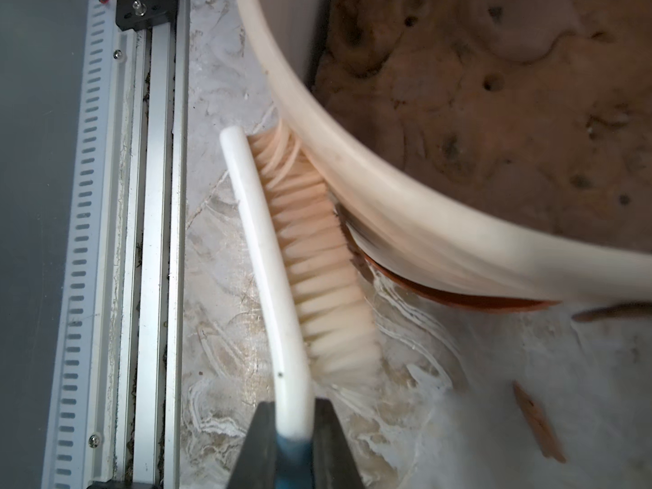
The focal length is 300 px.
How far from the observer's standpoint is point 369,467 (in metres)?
0.216

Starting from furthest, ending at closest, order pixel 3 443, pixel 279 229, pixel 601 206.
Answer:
pixel 3 443, pixel 601 206, pixel 279 229

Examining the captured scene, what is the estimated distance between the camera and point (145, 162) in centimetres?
29.1

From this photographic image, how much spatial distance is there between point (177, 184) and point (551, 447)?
33.6cm

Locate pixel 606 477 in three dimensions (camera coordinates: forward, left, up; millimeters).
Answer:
(200, -166, -130)

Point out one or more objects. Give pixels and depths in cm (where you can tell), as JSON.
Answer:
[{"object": "terracotta saucer", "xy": [455, 297]}, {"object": "bristles", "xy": [320, 264]}, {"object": "flake", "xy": [538, 420], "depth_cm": 20.7}]

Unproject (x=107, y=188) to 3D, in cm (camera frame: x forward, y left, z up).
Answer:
(28.4, 22.0, 5.3)

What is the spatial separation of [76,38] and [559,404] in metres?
0.550

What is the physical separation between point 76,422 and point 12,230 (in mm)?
203

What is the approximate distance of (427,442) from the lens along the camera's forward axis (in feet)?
0.704

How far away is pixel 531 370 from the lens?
0.213 m

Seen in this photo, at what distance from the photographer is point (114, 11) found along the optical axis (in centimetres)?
31.8

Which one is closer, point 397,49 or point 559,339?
point 397,49

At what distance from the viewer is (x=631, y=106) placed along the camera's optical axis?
0.122 m

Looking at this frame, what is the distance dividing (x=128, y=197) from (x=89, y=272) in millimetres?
78

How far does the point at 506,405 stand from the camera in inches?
8.35

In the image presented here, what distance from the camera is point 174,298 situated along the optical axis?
0.845 ft
